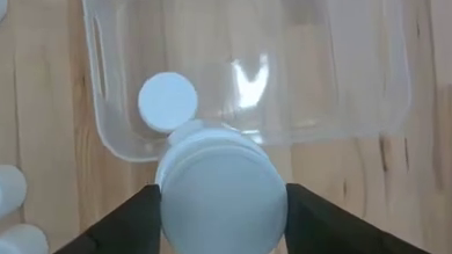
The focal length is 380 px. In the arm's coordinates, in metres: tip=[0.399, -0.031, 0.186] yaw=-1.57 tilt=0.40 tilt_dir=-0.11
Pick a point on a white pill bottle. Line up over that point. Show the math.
White pill bottle: pixel (221, 200)
Spot straight below the gripper: (221, 200)
Offset right in the picture ≈ -0.001 m
Offset up in the picture ≈ 0.001 m
Picture right, in the arm's axes = (cos(yaw), sin(yaw)) = (cos(-1.57), sin(-1.57)) = (0.001, -1.000)
Picture up, in the arm's axes = (-sin(yaw), cos(yaw)) = (1.000, 0.001)
Move = offset right × picture right + offset up × picture up = -0.001 × (0.001, -1.000) + 0.001 × (1.000, 0.001) = (0.001, 0.001) m
Goal = tip + move = (0.399, -0.031) + (0.001, 0.001) = (0.400, -0.030) m
Distance to move = √(0.001² + 0.001²) = 0.001 m
Already lined up (within 0.02 m)? 0.001 < 0.02, so yes
